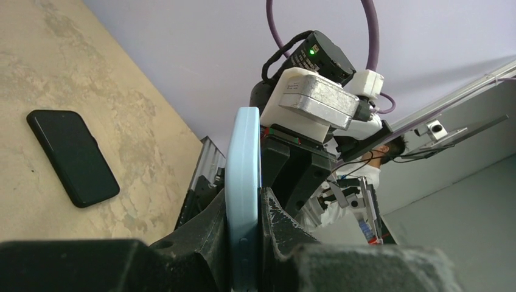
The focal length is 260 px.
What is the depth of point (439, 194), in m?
3.033
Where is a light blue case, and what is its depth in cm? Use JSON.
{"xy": [242, 182], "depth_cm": 9.6}
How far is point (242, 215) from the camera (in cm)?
9.2
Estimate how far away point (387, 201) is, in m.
3.072
